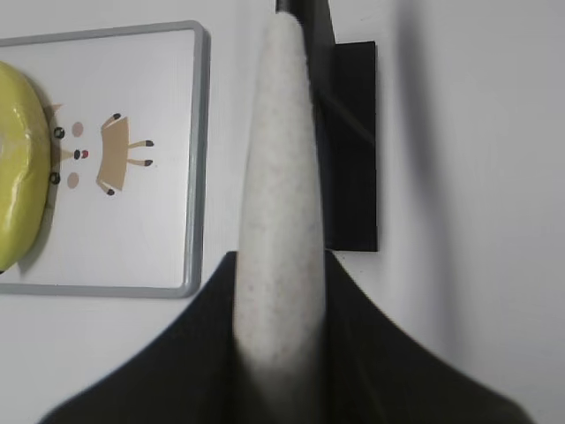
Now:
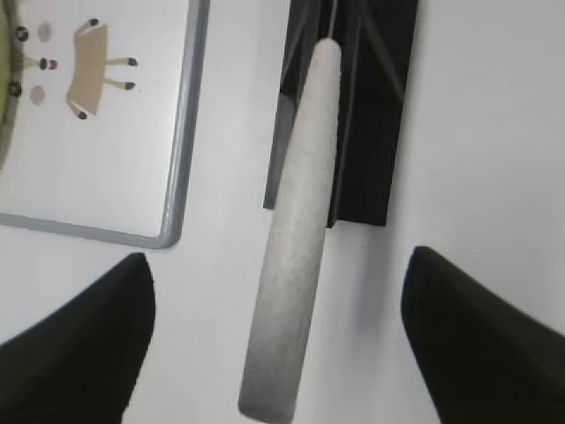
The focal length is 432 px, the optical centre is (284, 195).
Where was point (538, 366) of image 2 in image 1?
on the gripper
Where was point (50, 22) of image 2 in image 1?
[82, 121]
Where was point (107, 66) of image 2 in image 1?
[129, 149]
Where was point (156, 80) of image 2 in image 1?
[170, 155]
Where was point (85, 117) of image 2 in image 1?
[113, 193]
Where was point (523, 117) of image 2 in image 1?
[480, 146]
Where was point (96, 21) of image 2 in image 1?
[119, 115]
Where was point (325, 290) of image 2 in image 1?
hidden
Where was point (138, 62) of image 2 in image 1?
[154, 143]
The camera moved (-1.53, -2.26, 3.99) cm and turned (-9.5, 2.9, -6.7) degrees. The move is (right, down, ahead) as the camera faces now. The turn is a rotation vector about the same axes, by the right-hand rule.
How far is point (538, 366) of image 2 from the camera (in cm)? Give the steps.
In image 1: it moves with the camera, so can't triangulate
Estimated depth ≈ 6.7 cm
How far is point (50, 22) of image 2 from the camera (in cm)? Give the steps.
In image 1: (82, 121)
Lens distortion: small
With the camera's turn undone = (82, 121) rotated by (9.5, -2.9, 6.7) degrees = (59, 15)
Shift in x = 59 - 50 = 9 px, too small to triangulate
Estimated depth ≈ 29.3 cm
